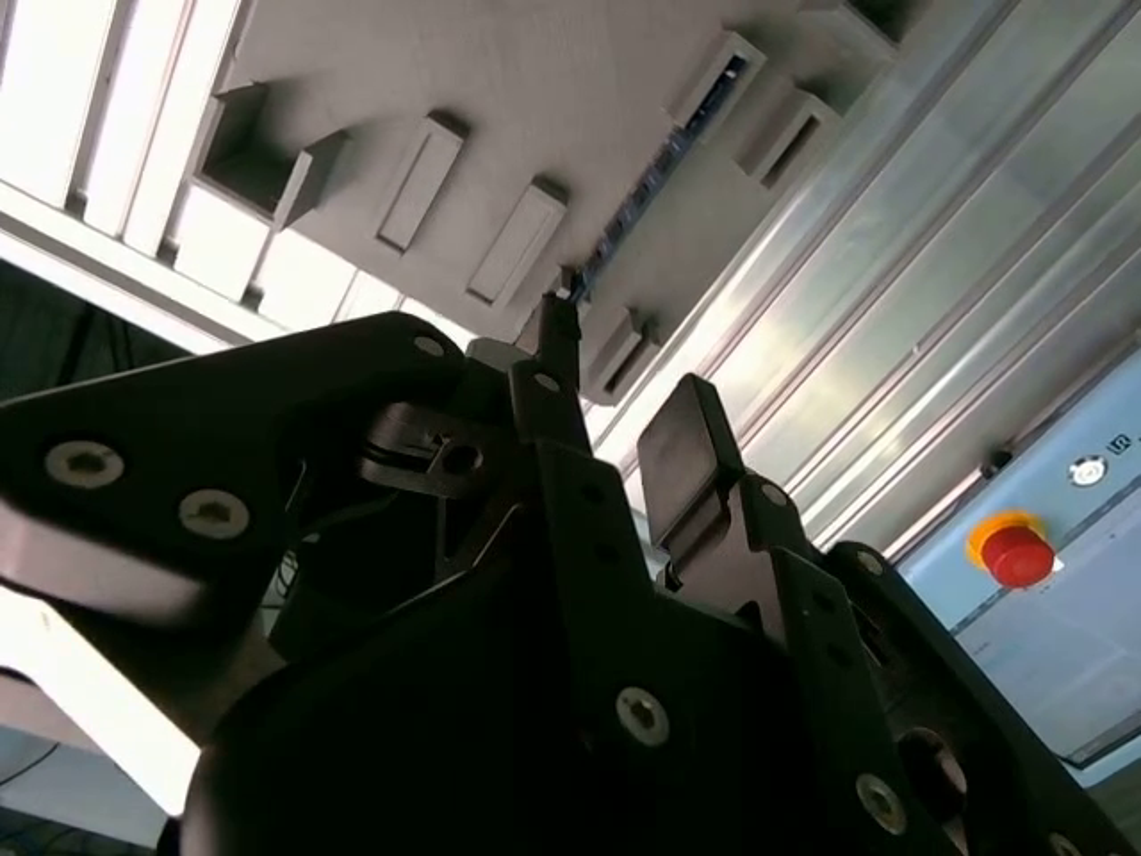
[request] Is the breadth of the red button smaller than 5 centimetres?
1: Yes 2: No
[reply] 1
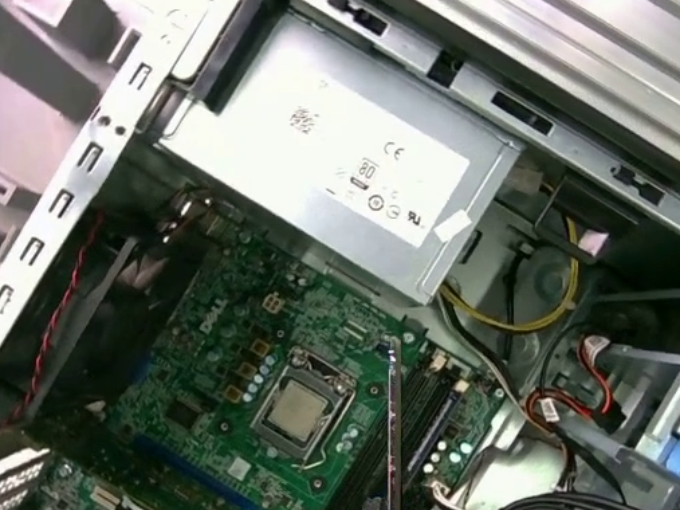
[request] Is the breadth of the CPU socket smaller than 2 centimetres?
1: No 2: Yes
[reply] 1
